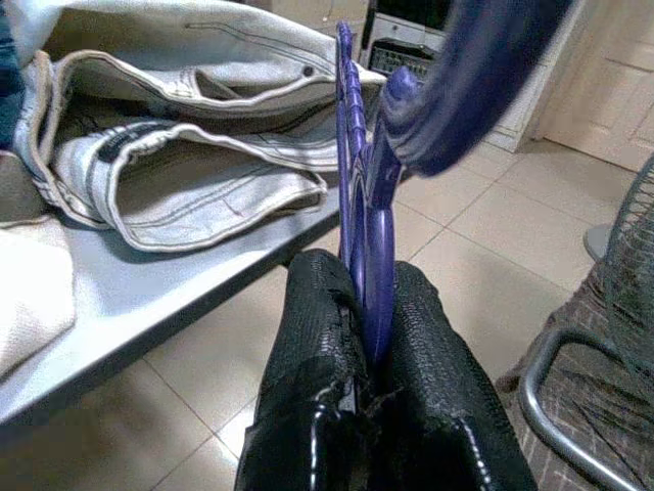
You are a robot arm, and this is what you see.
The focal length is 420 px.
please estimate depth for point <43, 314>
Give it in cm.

~17.4 cm

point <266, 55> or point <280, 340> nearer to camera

point <280, 340>

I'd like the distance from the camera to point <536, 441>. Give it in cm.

~50.7 cm

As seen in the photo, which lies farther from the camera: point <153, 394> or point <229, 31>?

point <153, 394>

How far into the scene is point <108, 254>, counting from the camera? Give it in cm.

~22.5 cm

